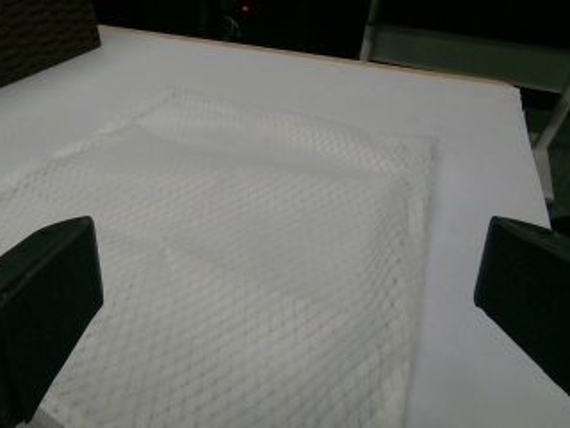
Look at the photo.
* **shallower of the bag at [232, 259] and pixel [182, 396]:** pixel [182, 396]
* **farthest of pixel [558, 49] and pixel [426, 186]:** pixel [558, 49]
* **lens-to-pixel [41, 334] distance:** 6 centimeters
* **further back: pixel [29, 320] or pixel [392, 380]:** pixel [392, 380]
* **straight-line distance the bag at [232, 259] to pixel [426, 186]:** 15 centimeters
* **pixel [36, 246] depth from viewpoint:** 7 centimeters
